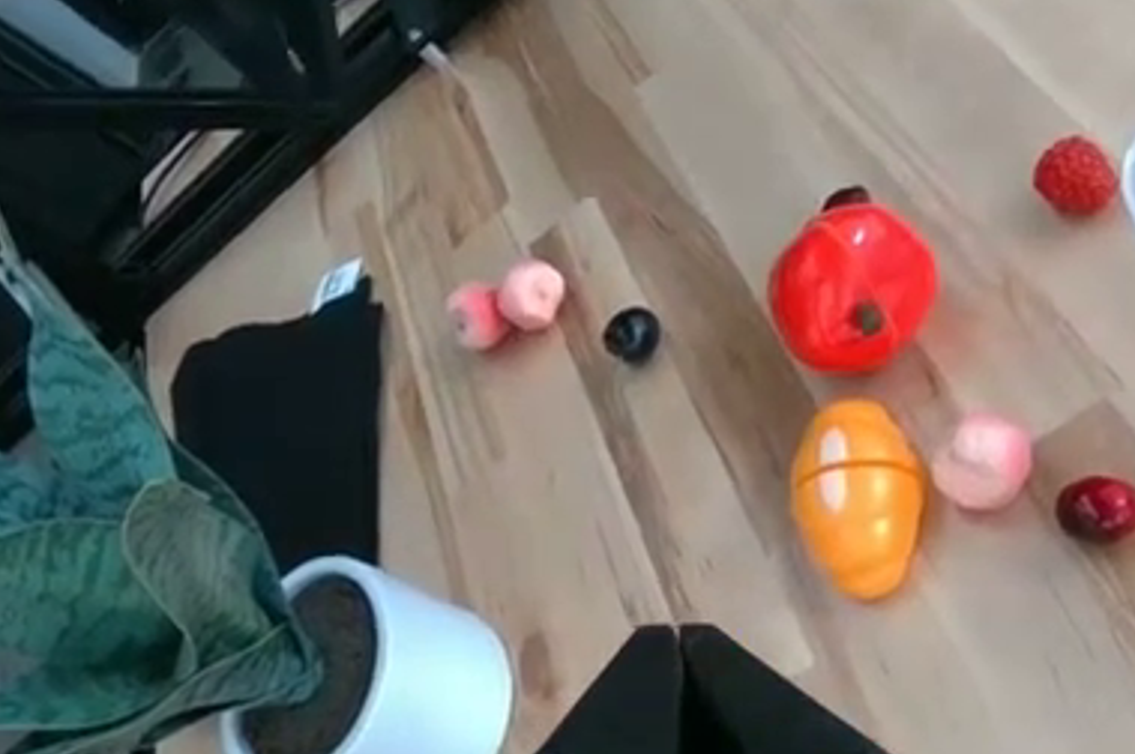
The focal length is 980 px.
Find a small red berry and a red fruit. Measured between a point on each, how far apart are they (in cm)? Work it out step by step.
Small red berry: at (1076, 175), depth: about 33.7 cm
Red fruit: at (851, 282), depth: about 34.2 cm
Offset across the image: about 8.6 cm
Depth offset = 34.2 - 33.7 = 0.5 cm
Straight-line distance = sqrt(offset across the image^2 + depth offset^2) = sqrt(8.6^2 + 0.5^2) = 8.6 cm
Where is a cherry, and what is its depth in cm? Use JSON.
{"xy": [1100, 504], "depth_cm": 29.2}
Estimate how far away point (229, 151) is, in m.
0.729
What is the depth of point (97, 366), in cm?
29.7
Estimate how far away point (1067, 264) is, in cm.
34.6
